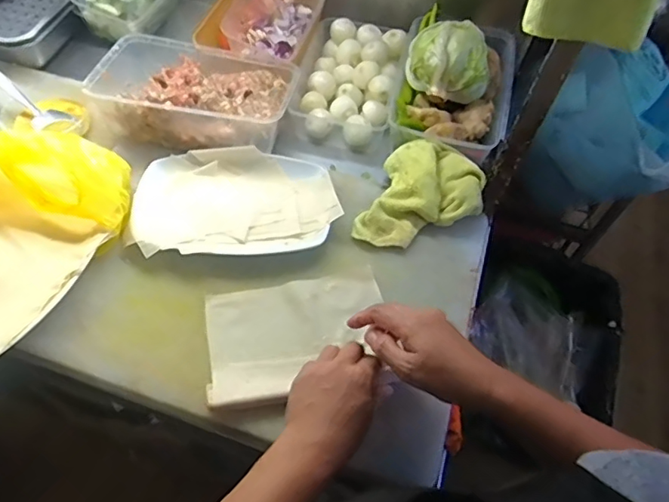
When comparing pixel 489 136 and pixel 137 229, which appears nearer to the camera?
pixel 137 229

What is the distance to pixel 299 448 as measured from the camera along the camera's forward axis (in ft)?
1.489

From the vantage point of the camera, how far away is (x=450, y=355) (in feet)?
1.544

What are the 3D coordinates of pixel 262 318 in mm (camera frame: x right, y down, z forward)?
(-84, 79, 623)

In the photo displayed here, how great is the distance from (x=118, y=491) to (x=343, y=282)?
1106 millimetres

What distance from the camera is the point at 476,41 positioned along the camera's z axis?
0.726m

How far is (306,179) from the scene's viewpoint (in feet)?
2.316

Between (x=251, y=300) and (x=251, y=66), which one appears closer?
(x=251, y=300)

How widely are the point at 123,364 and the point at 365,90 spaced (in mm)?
509

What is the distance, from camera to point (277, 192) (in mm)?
701

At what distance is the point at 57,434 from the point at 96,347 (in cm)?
95.7

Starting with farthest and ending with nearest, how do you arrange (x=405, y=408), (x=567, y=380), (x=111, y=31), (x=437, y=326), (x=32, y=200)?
1. (x=567, y=380)
2. (x=111, y=31)
3. (x=32, y=200)
4. (x=405, y=408)
5. (x=437, y=326)

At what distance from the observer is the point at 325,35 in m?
0.846

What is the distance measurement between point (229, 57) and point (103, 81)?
0.181 meters

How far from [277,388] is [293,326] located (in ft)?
0.276

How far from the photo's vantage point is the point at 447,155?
70.3cm

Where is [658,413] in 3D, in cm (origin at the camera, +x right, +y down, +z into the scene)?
(99.2, 49.6, 168.4)

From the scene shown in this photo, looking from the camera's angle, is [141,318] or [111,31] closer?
[141,318]

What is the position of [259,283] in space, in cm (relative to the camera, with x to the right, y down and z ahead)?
(-9.1, 3.9, 64.8)

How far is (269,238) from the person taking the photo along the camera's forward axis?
0.664 metres

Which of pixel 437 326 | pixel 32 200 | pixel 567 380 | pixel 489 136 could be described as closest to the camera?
pixel 437 326

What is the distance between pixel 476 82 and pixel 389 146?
145 millimetres

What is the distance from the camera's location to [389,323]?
0.505 m
